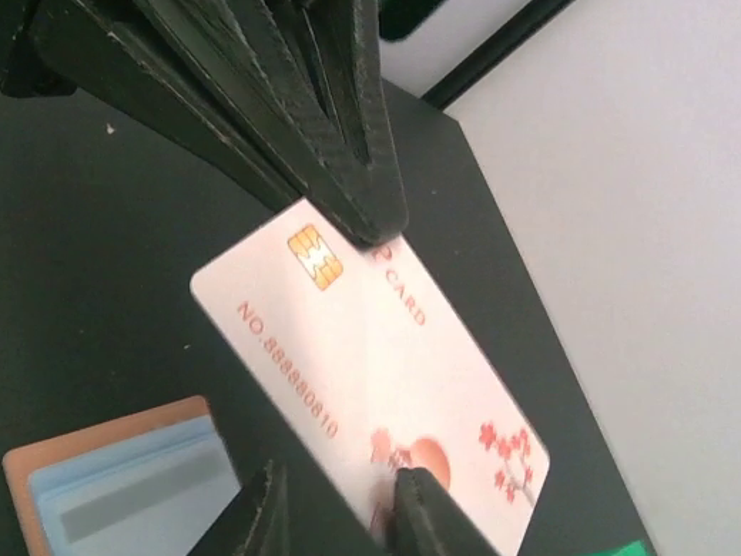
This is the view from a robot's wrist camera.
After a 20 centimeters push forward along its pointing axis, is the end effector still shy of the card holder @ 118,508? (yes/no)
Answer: no
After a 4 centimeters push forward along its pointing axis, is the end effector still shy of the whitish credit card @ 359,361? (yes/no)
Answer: no
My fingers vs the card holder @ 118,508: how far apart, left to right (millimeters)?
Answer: left: 97
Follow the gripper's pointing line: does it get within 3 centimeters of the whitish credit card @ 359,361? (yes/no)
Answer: yes
